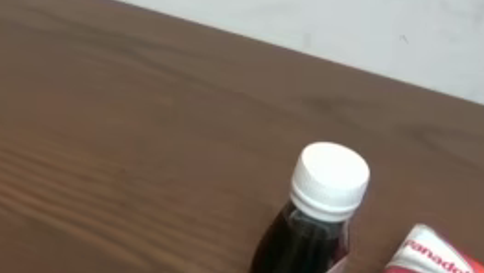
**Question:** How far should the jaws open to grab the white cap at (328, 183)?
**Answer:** Just about 1.1 in.

